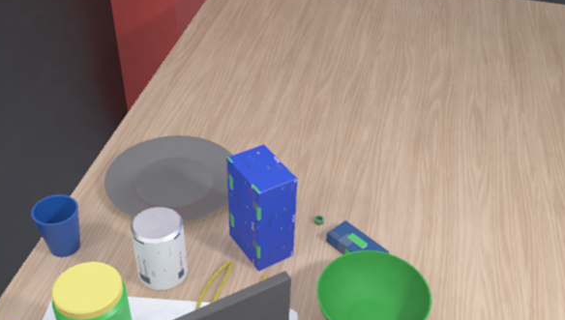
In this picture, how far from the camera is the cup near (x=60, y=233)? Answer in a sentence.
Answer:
It's roughly 1007 mm from the lens.
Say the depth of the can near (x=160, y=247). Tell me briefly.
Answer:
Looks like 940 mm.
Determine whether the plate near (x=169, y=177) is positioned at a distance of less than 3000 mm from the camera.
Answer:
yep
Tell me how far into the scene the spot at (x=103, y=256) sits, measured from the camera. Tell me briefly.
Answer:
Maybe 1052 mm.
